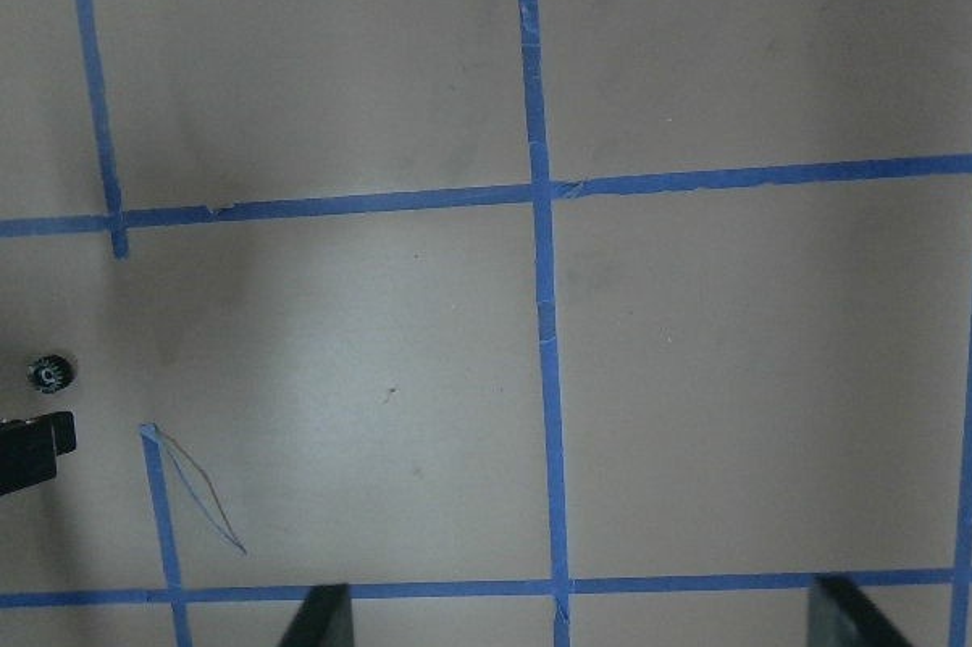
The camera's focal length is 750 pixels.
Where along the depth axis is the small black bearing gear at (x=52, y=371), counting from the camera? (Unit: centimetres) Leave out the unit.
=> 44.5
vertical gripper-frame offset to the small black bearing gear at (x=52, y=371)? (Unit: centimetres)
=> up by 0.5
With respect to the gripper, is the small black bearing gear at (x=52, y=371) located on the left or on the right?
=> left
